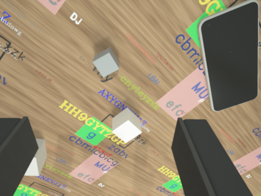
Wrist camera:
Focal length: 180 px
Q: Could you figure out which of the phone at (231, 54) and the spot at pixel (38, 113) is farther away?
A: The spot at pixel (38, 113).
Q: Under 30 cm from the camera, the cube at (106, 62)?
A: Yes.
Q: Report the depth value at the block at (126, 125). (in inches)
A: 10 in.
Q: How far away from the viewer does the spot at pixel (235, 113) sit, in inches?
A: 11 in.
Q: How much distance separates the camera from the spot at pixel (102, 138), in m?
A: 0.30 m.
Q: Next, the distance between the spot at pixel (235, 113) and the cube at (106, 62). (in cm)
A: 23 cm.
